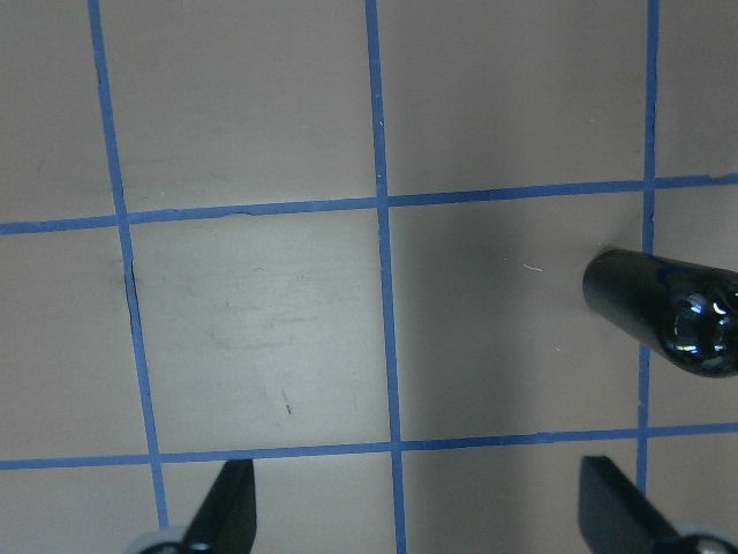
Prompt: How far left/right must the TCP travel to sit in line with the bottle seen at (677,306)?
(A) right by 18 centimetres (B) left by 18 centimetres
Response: (A)

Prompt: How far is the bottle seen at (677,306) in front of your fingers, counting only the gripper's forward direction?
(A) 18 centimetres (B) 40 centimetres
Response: (A)

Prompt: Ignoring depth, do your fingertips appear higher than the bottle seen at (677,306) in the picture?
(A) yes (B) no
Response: (B)

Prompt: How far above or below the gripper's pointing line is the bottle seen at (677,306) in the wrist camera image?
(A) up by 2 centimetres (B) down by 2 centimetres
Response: (A)

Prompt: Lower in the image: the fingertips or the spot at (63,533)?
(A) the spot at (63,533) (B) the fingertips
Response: (A)

